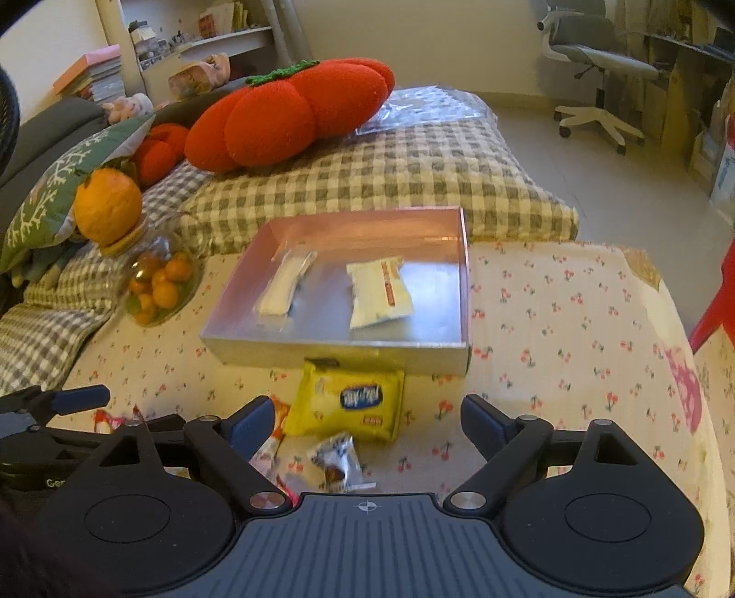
1. Is the spot at pixel (213, 181) or is the spot at pixel (207, 443) the farther one from the camera?
the spot at pixel (213, 181)
2. How far is the spot at pixel (213, 181) from the spot at pixel (90, 307) (inches)?
12.0 in
3. The spot at pixel (488, 293) or the spot at pixel (462, 69): which one is nearer the camera?
the spot at pixel (488, 293)
4. What's the as-the-crow-flies distance from the spot at pixel (90, 254) to the spot at pixel (418, 564) (inches)?
26.9 in
5. Using depth, how far is the spot at pixel (488, 293) from the spot at pixel (207, 443) (inches)?
12.5 in
